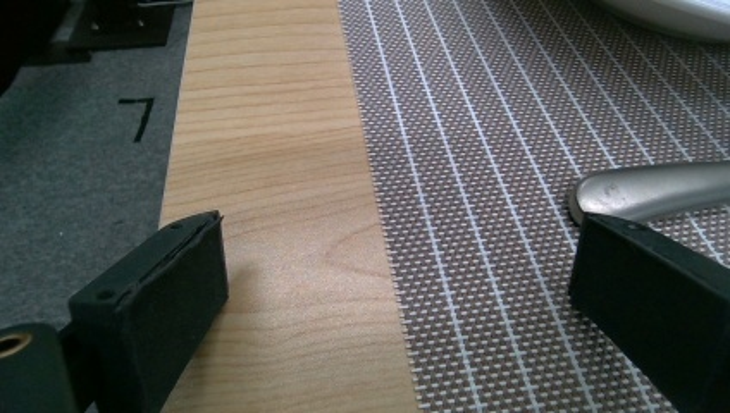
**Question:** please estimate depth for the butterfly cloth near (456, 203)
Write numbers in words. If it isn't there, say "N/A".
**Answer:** N/A

**Question:** Say how far the surface at (575, 302) is from the surface at (355, 379). Write numbers in words.
**Answer:** two inches

**Question:** Give the pixel coordinates of a striped placemat. If it isn't there, say "N/A".
**Answer:** (519, 172)

